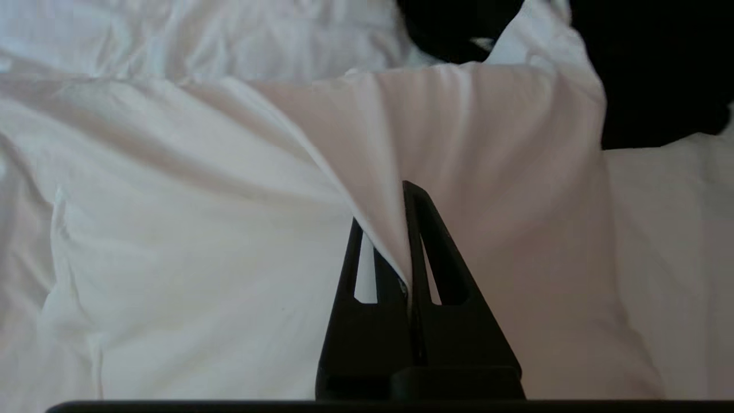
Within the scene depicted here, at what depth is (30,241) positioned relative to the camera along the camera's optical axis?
0.363 metres

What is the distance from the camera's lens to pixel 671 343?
1.075ft

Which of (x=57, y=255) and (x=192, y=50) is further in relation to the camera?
(x=192, y=50)

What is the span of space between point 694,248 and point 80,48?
26.79 inches

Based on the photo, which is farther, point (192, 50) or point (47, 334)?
point (192, 50)

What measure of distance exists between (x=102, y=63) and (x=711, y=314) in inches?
26.44

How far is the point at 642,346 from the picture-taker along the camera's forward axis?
32.5 centimetres

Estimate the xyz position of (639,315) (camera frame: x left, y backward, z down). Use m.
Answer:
(-0.248, -0.333, 0.097)

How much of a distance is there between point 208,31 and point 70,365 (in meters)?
0.369

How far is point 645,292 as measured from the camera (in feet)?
1.108

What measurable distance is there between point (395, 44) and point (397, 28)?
2.0 cm

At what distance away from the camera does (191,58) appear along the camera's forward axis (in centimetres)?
41.2

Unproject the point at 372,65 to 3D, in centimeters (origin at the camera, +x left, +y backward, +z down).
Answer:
(-0.5, -40.7, -15.8)

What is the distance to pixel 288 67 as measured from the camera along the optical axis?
0.408m

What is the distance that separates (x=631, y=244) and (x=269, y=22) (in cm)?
44.7

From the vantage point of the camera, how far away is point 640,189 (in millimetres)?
359

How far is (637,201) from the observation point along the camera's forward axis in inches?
14.04

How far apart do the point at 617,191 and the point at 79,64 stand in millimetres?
593

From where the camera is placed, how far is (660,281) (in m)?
0.339

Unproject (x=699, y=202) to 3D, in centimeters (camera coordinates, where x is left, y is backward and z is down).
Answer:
(-32.4, -35.6, -0.6)
